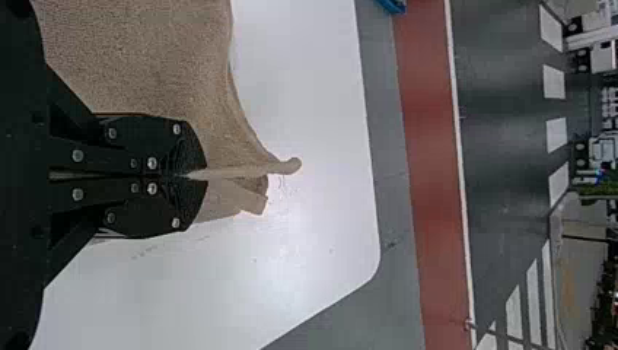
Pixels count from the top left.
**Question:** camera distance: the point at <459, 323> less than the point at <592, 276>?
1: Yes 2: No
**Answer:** 1

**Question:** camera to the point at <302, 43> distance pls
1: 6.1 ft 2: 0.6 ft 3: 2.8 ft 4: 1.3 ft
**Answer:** 4

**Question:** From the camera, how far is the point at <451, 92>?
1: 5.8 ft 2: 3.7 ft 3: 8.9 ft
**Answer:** 3

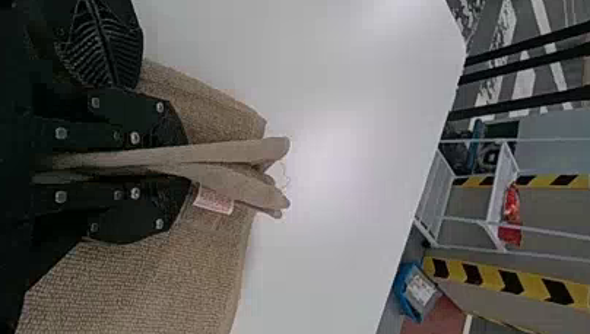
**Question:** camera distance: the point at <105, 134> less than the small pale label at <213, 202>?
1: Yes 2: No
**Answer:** 1

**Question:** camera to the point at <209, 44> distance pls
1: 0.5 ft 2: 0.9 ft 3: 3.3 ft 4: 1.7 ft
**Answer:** 2

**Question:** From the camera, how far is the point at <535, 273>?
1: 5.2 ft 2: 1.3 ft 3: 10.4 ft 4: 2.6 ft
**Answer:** 1

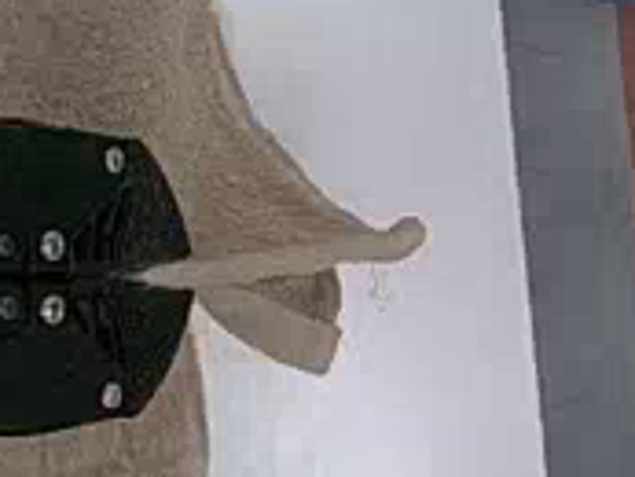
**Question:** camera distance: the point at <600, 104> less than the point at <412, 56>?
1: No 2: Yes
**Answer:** 1

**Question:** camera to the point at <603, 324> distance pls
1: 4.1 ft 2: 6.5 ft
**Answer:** 2

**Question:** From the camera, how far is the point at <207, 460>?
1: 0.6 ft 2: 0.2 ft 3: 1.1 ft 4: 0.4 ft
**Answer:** 3

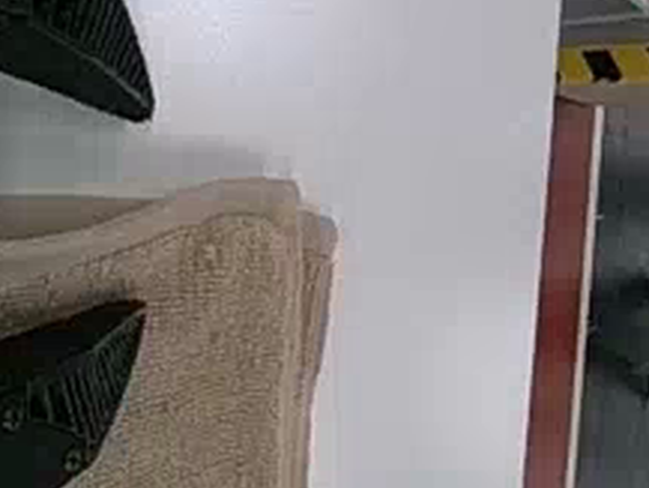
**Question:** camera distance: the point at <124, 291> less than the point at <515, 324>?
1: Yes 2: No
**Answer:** 1

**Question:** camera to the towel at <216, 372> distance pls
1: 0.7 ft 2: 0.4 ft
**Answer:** 1

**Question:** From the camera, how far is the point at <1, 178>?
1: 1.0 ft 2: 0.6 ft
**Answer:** 2

